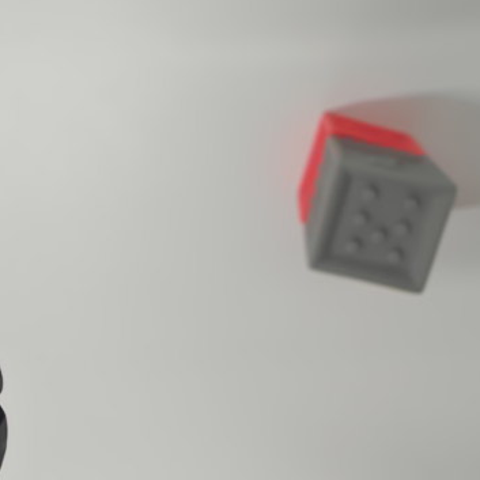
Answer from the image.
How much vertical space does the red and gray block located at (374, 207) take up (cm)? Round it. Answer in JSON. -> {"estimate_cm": 10}
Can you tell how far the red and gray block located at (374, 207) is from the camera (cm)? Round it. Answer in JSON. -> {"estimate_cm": 31}
